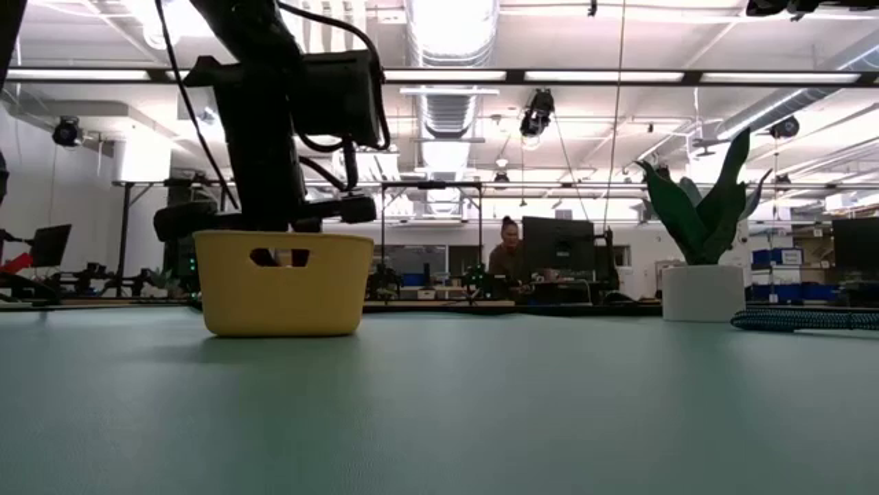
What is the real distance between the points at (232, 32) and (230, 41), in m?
0.010
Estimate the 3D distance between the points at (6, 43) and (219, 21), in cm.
21.3
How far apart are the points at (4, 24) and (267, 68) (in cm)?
23.6
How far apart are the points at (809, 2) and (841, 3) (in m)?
0.063
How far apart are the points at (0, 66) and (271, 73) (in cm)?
23.9
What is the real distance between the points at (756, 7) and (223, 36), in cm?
45.6
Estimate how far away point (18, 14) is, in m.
0.408
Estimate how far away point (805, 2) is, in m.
0.368
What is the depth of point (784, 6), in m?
0.361
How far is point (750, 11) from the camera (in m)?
0.412
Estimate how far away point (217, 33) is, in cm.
35.8
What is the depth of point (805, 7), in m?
0.383
